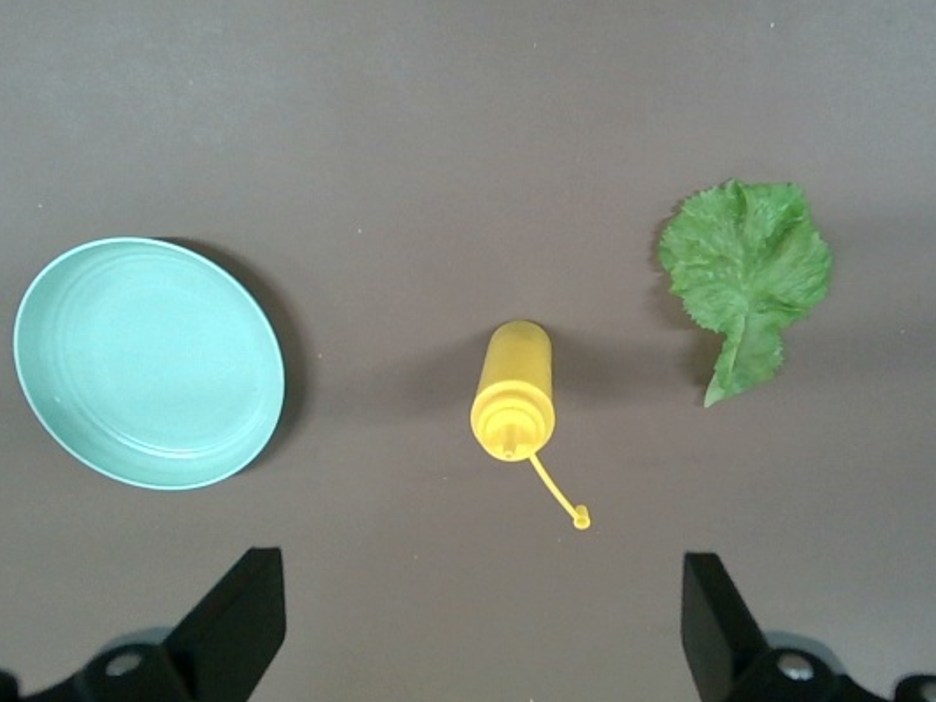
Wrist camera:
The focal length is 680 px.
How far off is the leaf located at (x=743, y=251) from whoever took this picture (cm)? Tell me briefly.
The leaf located at (x=743, y=251) sits 48 cm from the camera.

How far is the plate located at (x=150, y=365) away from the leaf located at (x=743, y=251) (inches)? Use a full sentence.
The 3D distance between the plate located at (x=150, y=365) and the leaf located at (x=743, y=251) comes to 18 in.

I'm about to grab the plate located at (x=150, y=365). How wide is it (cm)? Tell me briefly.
The plate located at (x=150, y=365) is approximately 20 cm in width.

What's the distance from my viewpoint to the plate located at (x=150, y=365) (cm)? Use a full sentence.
Seen from the camera, the plate located at (x=150, y=365) lies at a depth of 52 cm.

